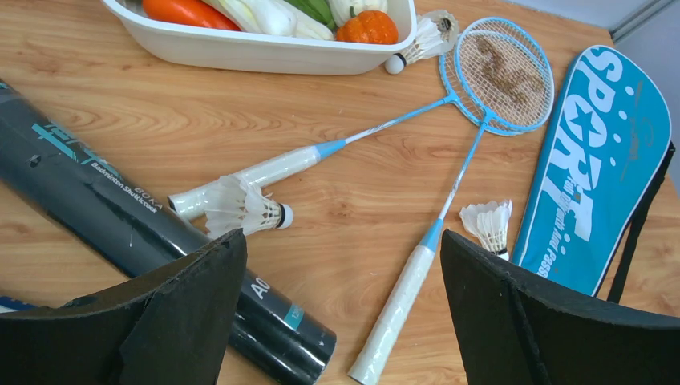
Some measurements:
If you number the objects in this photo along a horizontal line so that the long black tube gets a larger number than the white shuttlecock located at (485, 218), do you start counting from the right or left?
right

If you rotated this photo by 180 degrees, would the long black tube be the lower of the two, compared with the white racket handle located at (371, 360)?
yes

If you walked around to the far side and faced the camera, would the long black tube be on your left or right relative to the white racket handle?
right

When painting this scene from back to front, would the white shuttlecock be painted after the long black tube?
no

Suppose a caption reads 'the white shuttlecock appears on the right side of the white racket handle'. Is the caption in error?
no

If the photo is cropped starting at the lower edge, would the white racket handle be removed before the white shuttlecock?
yes

